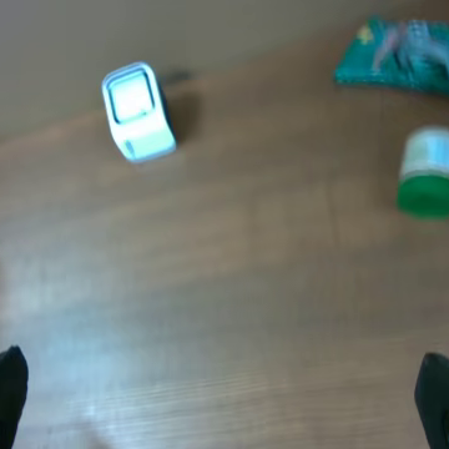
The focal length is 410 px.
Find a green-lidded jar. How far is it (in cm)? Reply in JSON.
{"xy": [434, 156], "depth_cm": 45.0}
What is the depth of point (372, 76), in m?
0.591
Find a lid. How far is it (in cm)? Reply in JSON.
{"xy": [429, 192], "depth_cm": 44.8}
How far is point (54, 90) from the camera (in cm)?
72.5
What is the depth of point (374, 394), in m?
0.422
